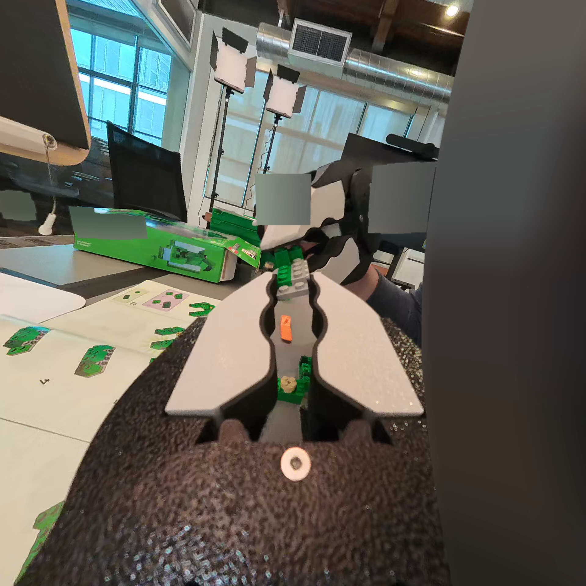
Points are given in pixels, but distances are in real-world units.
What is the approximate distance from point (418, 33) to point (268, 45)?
182.2 centimetres

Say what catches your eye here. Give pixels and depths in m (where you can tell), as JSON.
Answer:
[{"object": "open instruction booklet", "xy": [95, 333]}, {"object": "green box", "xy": [164, 250], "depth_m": 0.464}, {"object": "dark panel", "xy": [507, 285]}]

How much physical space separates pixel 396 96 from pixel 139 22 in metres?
3.672

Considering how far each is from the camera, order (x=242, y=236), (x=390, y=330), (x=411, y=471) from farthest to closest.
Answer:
(x=242, y=236) → (x=390, y=330) → (x=411, y=471)

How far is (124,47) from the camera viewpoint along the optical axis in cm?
383.4

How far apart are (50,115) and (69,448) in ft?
1.031

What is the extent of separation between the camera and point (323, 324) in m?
0.093

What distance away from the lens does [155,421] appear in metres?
0.060

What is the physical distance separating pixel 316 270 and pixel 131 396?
11.9 cm

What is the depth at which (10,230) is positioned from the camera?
2.256 meters

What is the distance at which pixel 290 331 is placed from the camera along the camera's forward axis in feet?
1.230

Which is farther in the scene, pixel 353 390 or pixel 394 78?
pixel 394 78

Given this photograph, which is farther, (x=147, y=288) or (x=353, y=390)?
(x=147, y=288)

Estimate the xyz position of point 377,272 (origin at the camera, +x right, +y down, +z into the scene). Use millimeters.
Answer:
(116, -29, 338)

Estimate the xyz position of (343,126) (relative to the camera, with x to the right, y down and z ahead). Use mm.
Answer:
(802, -2660, 3928)

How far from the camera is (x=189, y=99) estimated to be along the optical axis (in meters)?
3.608

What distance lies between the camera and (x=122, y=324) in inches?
10.82

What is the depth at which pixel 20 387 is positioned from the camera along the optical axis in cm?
15.4
